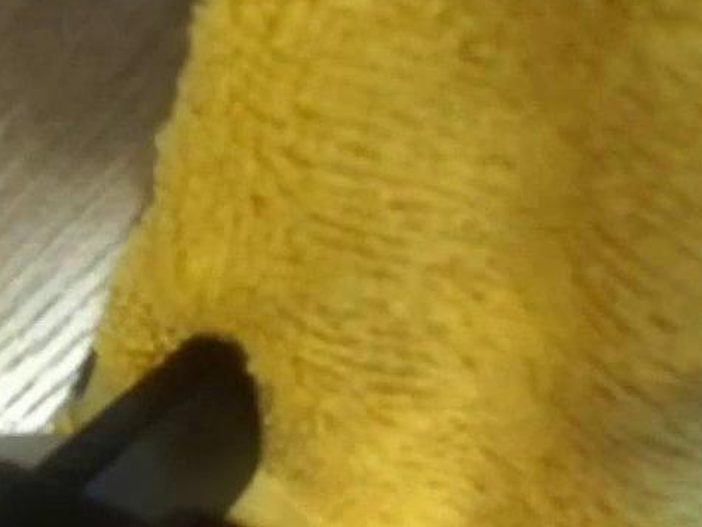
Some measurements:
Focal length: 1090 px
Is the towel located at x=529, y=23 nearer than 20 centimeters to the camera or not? yes
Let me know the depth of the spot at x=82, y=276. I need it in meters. 0.15
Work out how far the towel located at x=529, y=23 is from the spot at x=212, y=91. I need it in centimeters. 4
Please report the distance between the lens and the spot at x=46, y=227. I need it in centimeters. 14
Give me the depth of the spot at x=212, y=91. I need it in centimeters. 13
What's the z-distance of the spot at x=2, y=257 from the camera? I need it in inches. 6
